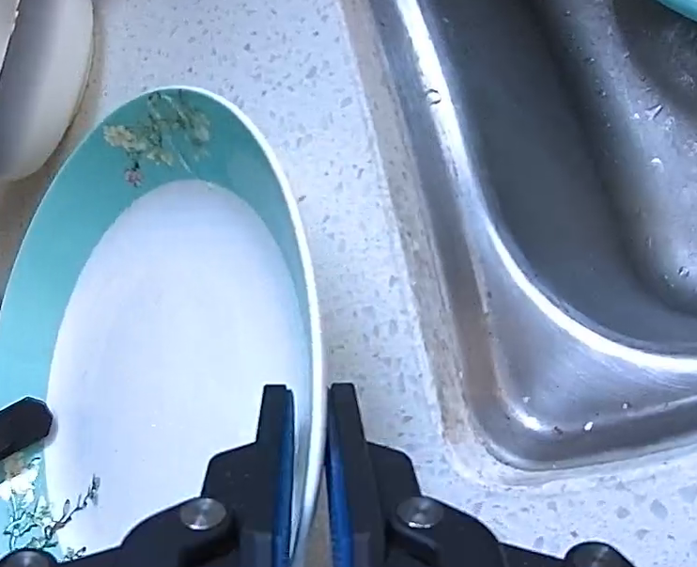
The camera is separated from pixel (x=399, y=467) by 4 inches.
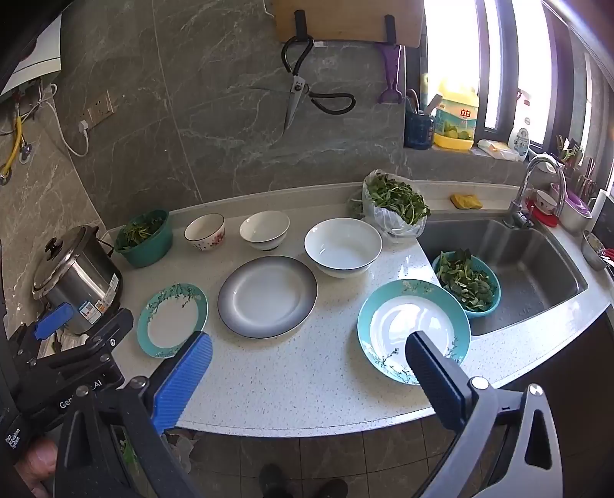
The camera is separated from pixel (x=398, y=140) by 22 inches.
